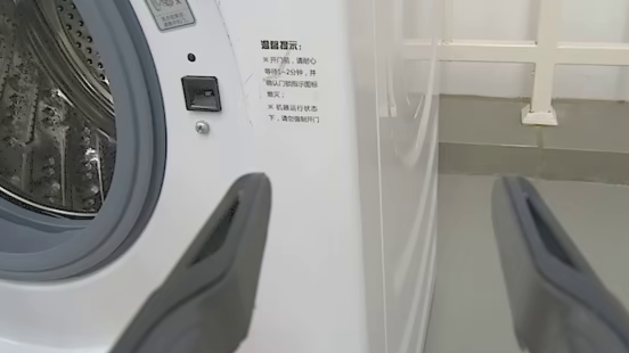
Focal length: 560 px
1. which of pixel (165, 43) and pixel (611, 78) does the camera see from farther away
pixel (611, 78)
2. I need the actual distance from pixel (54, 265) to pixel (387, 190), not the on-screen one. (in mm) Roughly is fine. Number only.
257
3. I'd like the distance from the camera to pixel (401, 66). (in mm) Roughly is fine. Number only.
397
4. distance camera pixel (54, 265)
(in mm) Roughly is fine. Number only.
441
